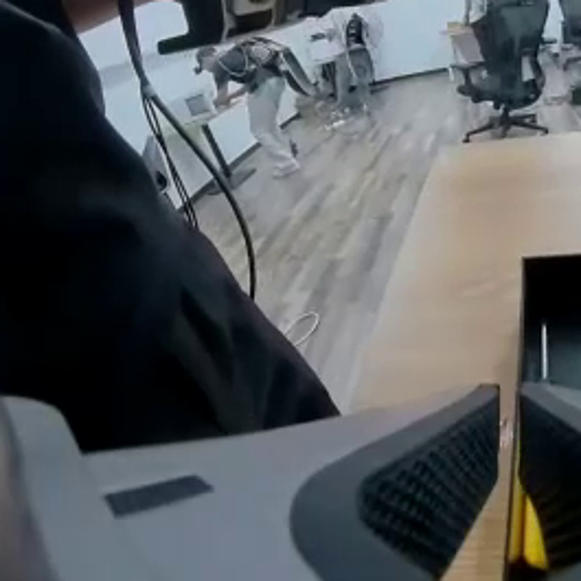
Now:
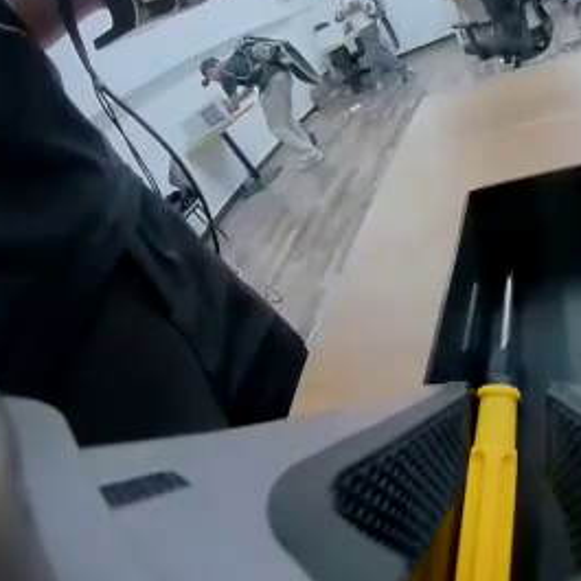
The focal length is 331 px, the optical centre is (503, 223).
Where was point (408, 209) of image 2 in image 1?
[441, 256]
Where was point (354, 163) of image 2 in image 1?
[331, 179]
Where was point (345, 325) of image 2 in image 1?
[391, 352]
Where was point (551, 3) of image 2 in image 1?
[544, 56]
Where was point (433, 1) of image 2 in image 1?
[430, 33]
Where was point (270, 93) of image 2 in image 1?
[260, 95]
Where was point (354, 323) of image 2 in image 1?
[400, 351]
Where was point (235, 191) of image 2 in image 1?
[203, 186]
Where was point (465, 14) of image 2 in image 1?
[460, 52]
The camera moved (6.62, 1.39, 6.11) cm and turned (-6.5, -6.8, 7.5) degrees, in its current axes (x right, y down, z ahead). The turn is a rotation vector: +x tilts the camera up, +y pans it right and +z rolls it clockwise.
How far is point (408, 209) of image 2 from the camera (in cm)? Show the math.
In image 1: (441, 256)
Lens distortion: small
Corrected for the turn = (441, 256) rotated by (6.5, 6.8, -7.5) degrees = (483, 223)
Parallax in x = 483 - 408 = 75 px
Pixels from centre = 483 - 503 = -20 px
Depth = (focal length * move right - pixels from centre * move ahead) / parallax = (331 * 6.62 - (-20) * 6.11) / 75 = (2191.22 - (-122.2)) / 75 = 2313.42 / 75 = 30.8 cm
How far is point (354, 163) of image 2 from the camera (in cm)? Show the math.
In image 1: (331, 179)
Lens distortion: too large to triangulate
Depth by eye ~ 248.6 cm
